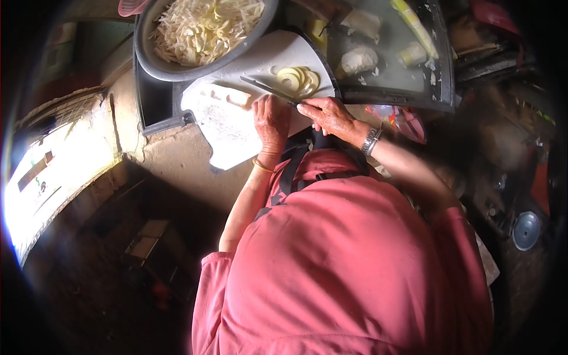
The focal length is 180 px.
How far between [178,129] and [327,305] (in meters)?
1.462

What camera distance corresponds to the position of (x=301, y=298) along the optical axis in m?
0.132

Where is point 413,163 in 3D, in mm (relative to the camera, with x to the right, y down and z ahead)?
(210, -27, 248)

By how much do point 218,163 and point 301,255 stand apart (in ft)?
1.302

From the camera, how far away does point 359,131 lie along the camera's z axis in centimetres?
29.7

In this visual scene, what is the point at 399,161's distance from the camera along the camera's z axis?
261 mm

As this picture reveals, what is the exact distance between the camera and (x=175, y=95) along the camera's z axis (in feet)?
1.435

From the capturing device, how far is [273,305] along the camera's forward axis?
0.136m

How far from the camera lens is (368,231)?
15.4 centimetres

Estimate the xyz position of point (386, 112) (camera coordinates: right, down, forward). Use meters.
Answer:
(0.567, -0.384, 0.872)

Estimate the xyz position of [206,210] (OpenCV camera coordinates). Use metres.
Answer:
(-0.697, 0.259, 1.448)

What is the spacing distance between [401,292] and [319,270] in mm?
78

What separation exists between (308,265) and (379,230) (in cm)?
7.4

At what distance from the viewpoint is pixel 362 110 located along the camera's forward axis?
1.118 meters

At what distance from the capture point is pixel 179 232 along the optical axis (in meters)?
1.431

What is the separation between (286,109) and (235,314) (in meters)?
0.393

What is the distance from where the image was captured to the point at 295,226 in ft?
0.656

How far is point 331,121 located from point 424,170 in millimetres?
191
